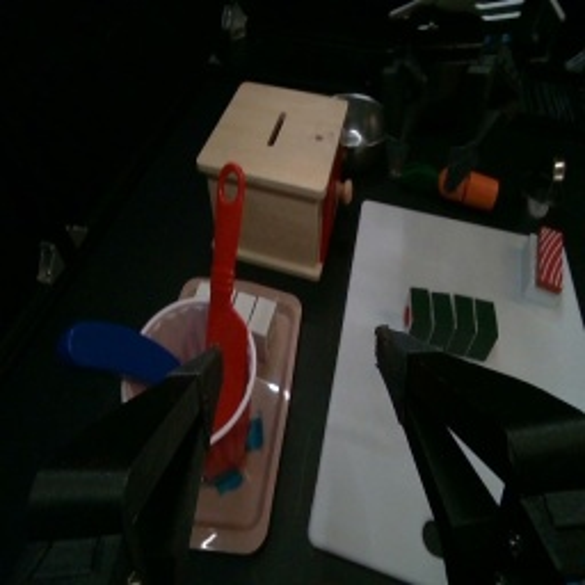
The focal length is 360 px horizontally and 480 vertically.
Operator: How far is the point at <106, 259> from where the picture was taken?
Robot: 47.4 cm
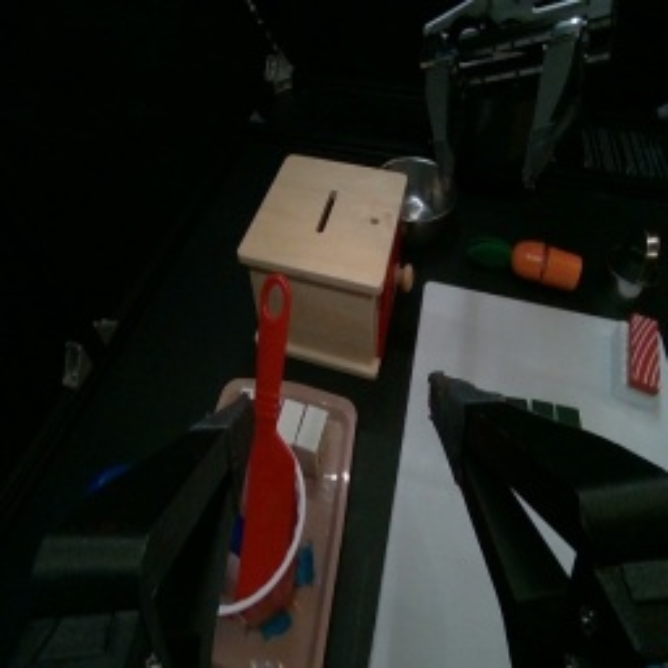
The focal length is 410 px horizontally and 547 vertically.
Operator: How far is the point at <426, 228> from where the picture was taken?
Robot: 54.8 cm
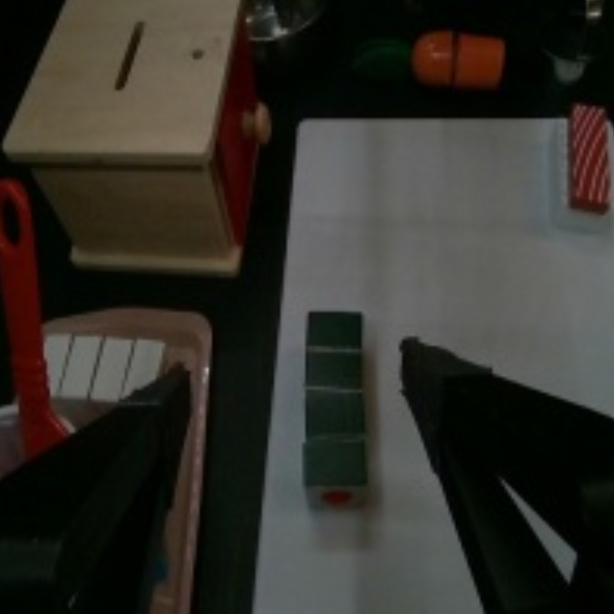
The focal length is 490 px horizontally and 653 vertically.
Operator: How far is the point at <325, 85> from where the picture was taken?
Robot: 49.0 cm
